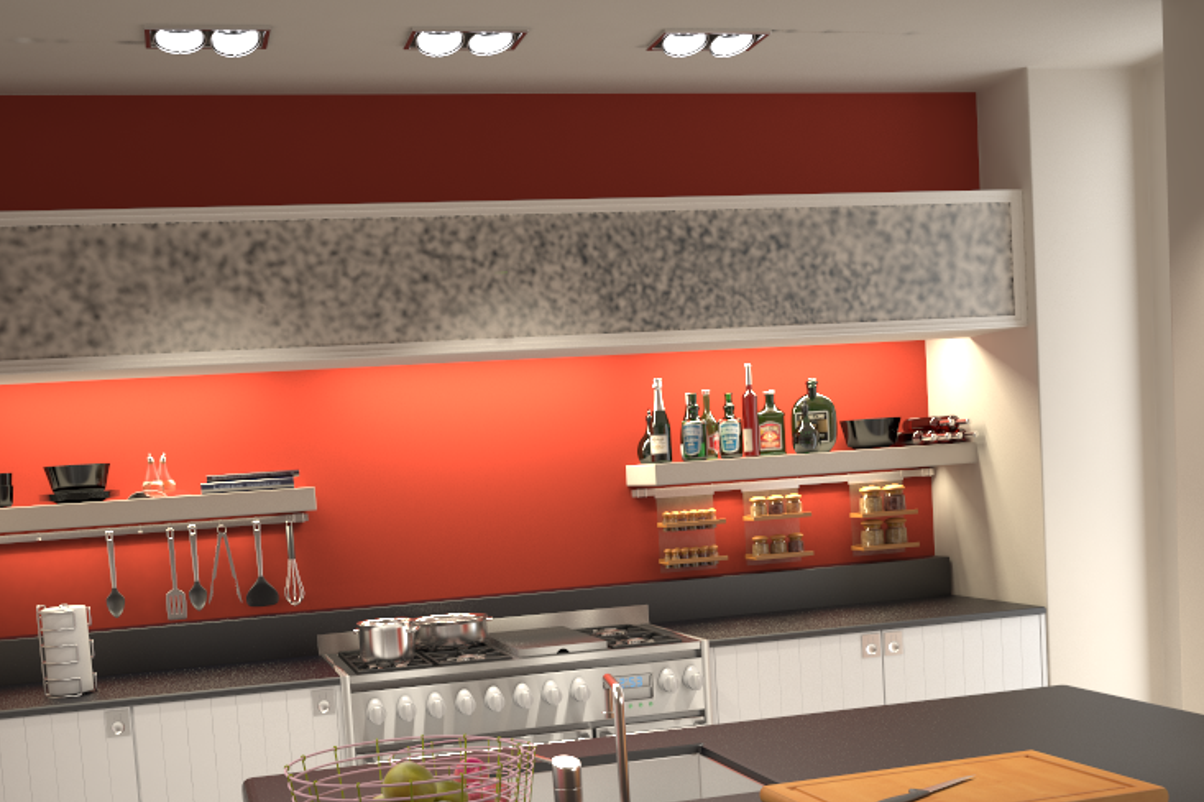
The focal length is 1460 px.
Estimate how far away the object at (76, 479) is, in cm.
525.6
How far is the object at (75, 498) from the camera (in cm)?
526.3
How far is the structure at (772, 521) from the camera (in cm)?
601.0
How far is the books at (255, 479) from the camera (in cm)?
537.6
